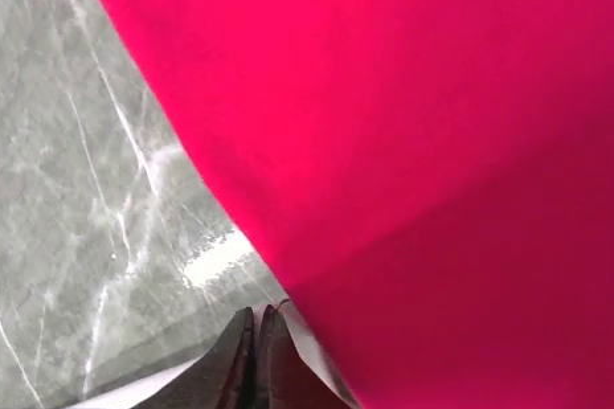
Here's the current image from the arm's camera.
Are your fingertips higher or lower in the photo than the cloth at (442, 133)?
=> Lower
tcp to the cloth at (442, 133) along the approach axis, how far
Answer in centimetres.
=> About 2.0cm
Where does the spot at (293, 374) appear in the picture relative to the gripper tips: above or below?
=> Below
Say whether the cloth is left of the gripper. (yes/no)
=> No
